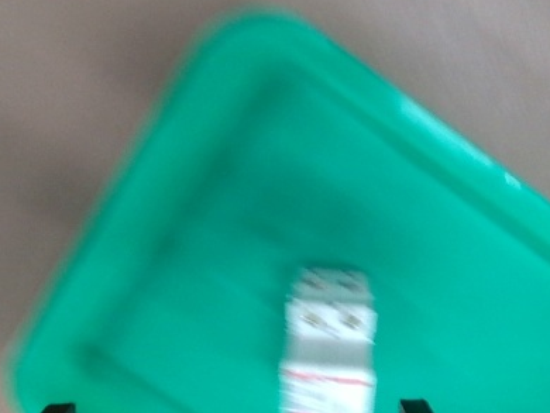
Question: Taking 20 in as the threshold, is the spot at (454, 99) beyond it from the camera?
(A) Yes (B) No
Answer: B

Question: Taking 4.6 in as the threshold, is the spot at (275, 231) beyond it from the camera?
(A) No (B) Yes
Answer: B

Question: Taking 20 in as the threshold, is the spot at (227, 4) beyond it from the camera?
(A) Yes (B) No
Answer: B

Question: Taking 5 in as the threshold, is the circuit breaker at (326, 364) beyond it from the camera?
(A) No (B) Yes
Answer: B

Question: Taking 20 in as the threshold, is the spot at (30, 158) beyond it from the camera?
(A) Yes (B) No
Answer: B

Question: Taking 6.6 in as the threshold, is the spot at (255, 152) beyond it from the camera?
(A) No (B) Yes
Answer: B

